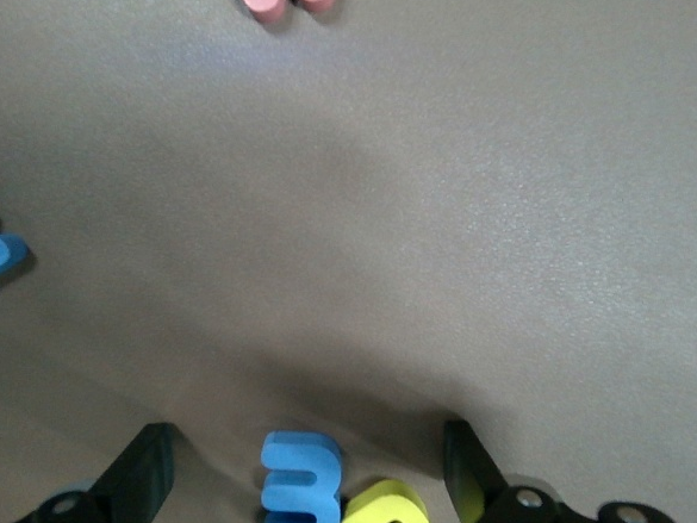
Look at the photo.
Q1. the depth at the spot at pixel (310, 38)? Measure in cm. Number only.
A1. 12.7

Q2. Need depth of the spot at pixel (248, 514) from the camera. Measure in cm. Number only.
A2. 14.7

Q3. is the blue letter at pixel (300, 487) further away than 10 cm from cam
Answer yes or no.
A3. yes

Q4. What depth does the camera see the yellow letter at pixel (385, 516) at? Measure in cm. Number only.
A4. 13.8

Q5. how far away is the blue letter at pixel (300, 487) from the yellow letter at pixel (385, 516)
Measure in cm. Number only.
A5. 2.7

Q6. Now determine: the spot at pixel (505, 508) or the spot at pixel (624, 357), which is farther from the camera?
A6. spot at pixel (624, 357)

